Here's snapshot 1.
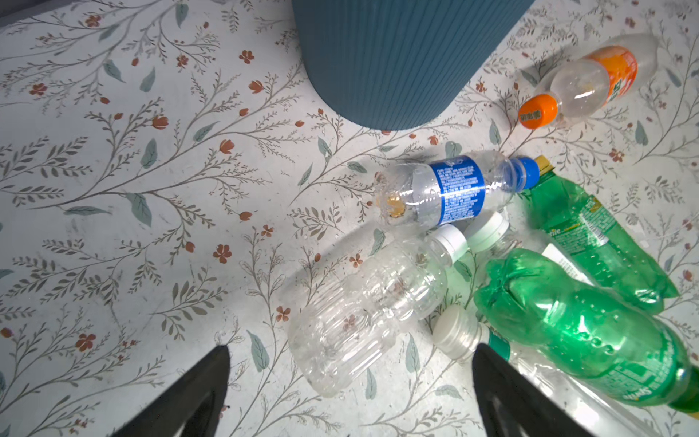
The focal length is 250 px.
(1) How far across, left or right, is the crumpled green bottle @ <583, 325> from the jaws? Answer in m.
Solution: right by 0.149
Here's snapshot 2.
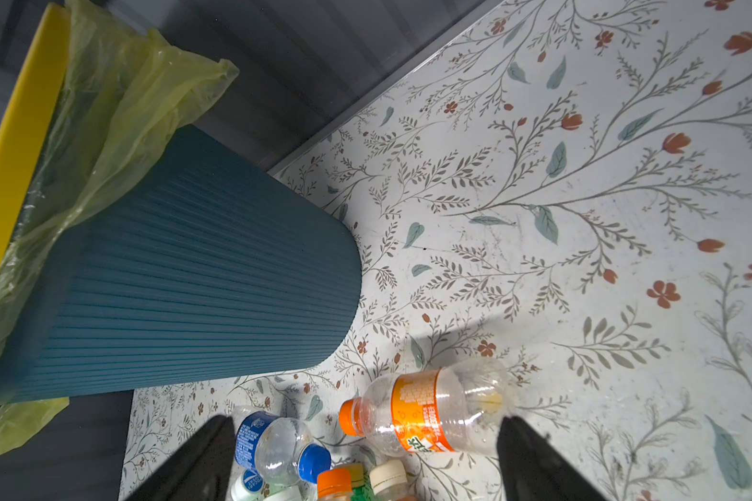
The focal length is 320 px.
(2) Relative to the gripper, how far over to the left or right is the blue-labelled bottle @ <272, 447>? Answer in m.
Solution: left by 0.098
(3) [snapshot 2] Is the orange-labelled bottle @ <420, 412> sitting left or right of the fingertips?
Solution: right
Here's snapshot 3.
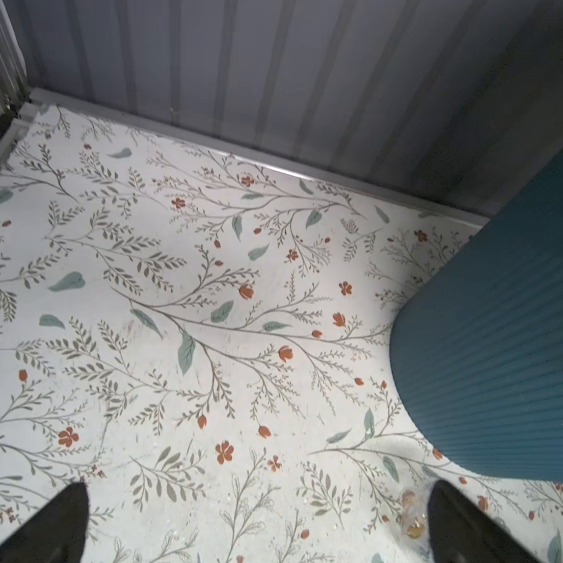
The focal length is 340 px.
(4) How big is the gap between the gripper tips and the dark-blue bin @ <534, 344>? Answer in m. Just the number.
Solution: 0.206
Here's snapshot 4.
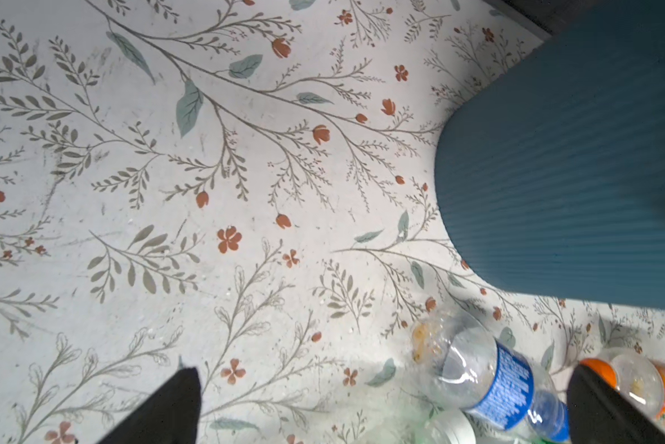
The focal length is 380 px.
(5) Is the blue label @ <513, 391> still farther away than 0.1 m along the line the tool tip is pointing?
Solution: yes
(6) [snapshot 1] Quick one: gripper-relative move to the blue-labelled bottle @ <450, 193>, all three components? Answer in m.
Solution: right by 0.087, up by 0.013 and forward by 0.132
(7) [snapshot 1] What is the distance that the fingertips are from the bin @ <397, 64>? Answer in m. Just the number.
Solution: 0.191
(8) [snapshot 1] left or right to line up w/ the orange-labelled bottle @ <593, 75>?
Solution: right
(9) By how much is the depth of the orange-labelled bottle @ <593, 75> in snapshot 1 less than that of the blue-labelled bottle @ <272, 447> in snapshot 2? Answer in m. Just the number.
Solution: 0.097
